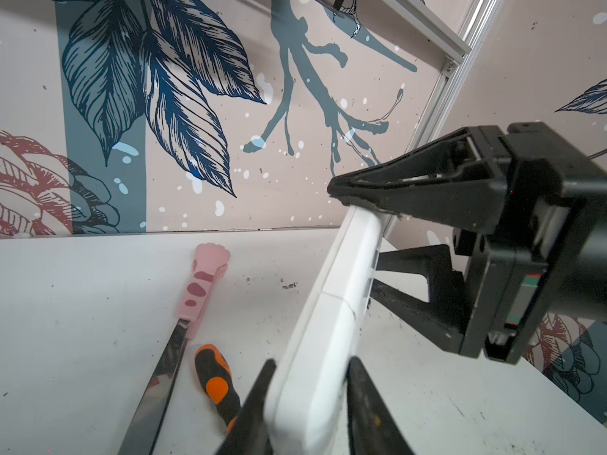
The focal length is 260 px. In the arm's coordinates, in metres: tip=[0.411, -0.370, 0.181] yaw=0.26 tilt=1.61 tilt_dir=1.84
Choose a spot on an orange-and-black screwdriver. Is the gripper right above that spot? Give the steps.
Orange-and-black screwdriver: pixel (216, 382)
Where the gripper would land: (308, 370)
Error right in the picture ≈ -0.037 m
Error up in the picture ≈ 0.084 m, after correcting for the viewing angle (in raw pixels, the point is below the landing spot)
Picture right, in the arm's axes = (cos(yaw), sin(yaw)) = (cos(0.26), sin(0.26)) = (0.966, 0.257)
Picture up, in the arm's axes = (-sin(yaw), cos(yaw)) = (-0.257, 0.966)
Move = error right × picture right + error up × picture up = -0.037 × (0.966, 0.257) + 0.084 × (-0.257, 0.966) = (-0.057, 0.072) m
Target = tip + move = (0.411, -0.370) + (-0.057, 0.072) = (0.354, -0.298) m
Distance to move = √((-0.057)² + 0.072²) = 0.092 m
Lined up (within 0.02 m)? 0.092 ≥ 0.02, so no
